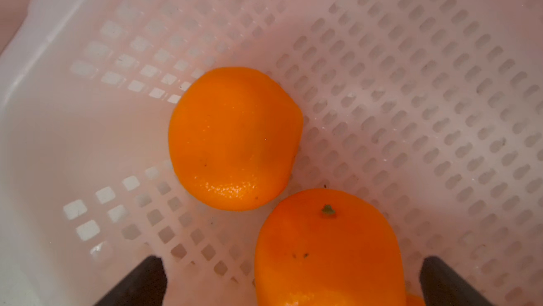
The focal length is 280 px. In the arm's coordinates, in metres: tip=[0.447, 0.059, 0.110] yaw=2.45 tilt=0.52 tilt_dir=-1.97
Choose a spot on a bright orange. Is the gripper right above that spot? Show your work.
Bright orange: pixel (328, 275)
Going straight down, the gripper lands at: (302, 239)
Gap right in the image ≈ 0.012 m
Gap up in the image ≈ -0.011 m
Image right, in the arm's axes = (cos(yaw), sin(yaw)) = (cos(2.45), sin(2.45)) = (-0.770, 0.638)
Image up, in the arm's axes = (-sin(yaw), cos(yaw)) = (-0.638, -0.770)
Move = gap right × image right + gap up × image up = 0.012 × (-0.770, 0.638) + (-0.011) × (-0.638, -0.770) = (-0.002, 0.016) m
Goal = tip + move = (0.447, 0.059) + (-0.002, 0.016) = (0.445, 0.075) m
Distance to move = √((-0.002)² + 0.016²) = 0.016 m
Lined up (within 0.02 m)? 0.016 < 0.02, so yes
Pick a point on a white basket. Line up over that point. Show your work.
White basket: pixel (466, 80)
Going straight down, the gripper lands at: (302, 239)
Gap right in the image ≈ 0.093 m
Gap up in the image ≈ 0.073 m
Image right, in the arm's axes = (cos(yaw), sin(yaw)) = (cos(2.45), sin(2.45)) = (-0.770, 0.638)
Image up, in the arm's axes = (-sin(yaw), cos(yaw)) = (-0.638, -0.770)
Move = gap right × image right + gap up × image up = 0.093 × (-0.770, 0.638) + 0.073 × (-0.638, -0.770) = (-0.118, 0.003) m
Goal = tip + move = (0.447, 0.059) + (-0.118, 0.003) = (0.329, 0.062) m
Distance to move = √((-0.118)² + 0.003²) = 0.118 m
Lined up already (within 0.02 m)? 0.118 ≥ 0.02, so no
